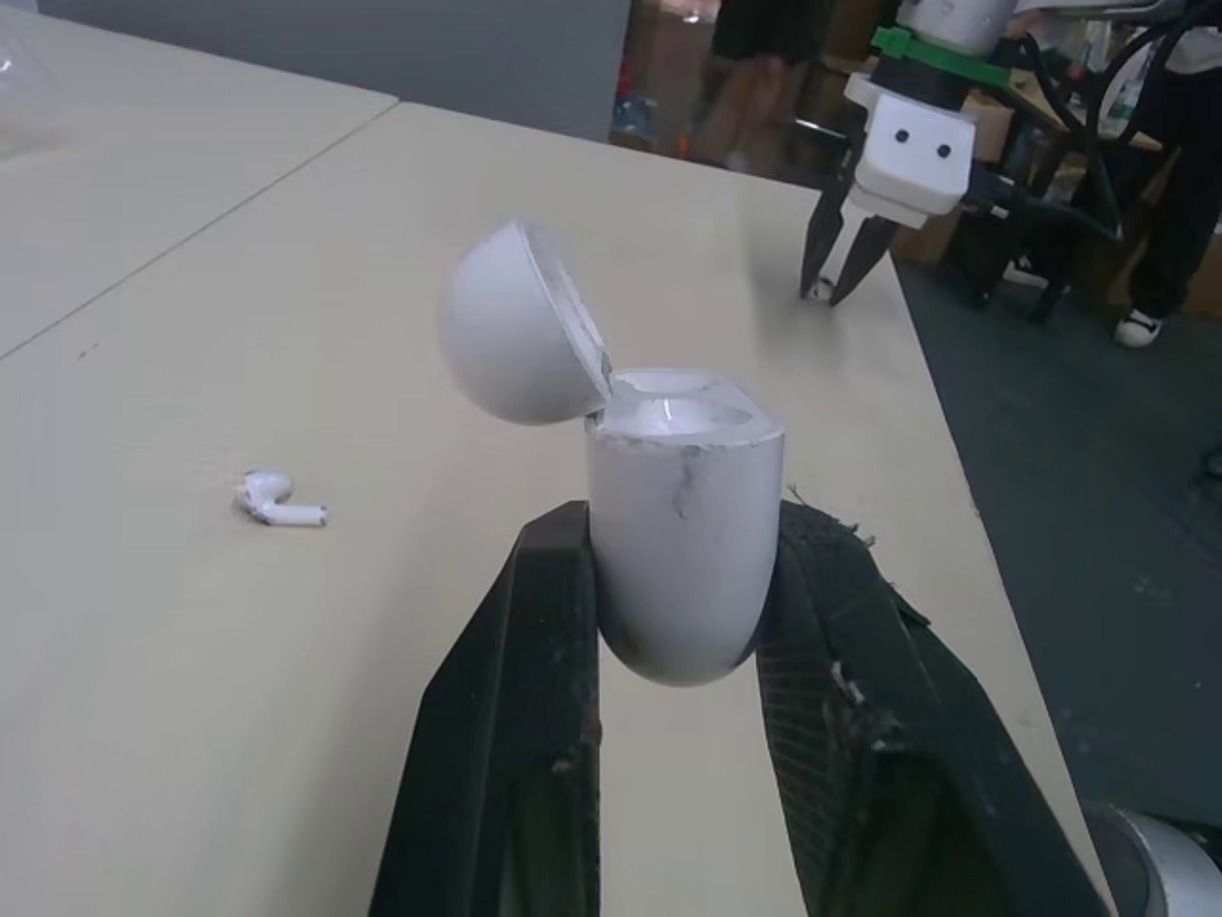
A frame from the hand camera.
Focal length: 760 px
Operator: how wide would u say the lid at pixel (524, 352) is
(in m)
Robot: 0.015
Operator: Camera distance of the lid at pixel (524, 352)? (in m)
Robot: 0.073
